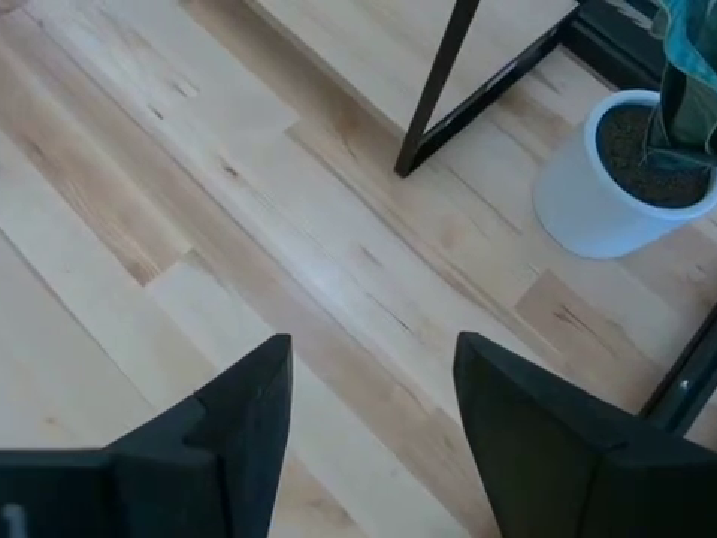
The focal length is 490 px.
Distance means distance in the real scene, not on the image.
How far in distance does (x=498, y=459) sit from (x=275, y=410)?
39 millimetres

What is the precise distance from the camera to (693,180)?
32.0cm

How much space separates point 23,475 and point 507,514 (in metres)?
0.073

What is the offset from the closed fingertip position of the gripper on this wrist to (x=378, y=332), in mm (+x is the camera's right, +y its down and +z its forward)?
(9, 24, 225)

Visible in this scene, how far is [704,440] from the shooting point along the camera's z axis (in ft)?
1.112

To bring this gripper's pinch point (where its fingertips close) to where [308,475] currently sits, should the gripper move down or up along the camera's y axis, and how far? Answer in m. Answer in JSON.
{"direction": "down", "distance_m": 0.109}

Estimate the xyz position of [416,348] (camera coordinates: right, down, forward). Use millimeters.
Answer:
(38, 54, 334)

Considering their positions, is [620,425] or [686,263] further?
[686,263]

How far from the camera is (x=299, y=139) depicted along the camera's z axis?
377mm

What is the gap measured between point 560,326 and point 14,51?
47.0 centimetres

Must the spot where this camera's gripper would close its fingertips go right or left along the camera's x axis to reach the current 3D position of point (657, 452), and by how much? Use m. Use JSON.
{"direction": "right", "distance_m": 0.031}

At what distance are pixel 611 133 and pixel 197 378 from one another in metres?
0.315

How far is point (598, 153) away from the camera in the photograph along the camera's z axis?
1.057 feet

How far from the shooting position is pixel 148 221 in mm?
338

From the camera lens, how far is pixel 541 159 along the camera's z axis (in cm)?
39.9

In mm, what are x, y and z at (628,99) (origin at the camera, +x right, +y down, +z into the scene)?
(180, -114, 335)

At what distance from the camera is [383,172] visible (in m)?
0.377

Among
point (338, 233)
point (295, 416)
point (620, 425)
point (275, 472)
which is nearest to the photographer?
point (620, 425)

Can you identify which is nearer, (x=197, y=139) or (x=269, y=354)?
(x=269, y=354)

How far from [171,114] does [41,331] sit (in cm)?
18.4

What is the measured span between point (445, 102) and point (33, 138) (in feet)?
0.999

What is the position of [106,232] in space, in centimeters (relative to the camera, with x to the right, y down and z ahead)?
(-17.7, -2.6, 33.1)

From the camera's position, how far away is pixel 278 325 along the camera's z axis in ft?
1.072

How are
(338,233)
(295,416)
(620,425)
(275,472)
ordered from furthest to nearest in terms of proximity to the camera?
(338,233)
(295,416)
(275,472)
(620,425)

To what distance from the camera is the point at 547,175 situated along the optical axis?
1.196 ft

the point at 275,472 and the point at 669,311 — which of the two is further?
the point at 669,311

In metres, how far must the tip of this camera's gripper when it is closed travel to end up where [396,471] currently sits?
0.225
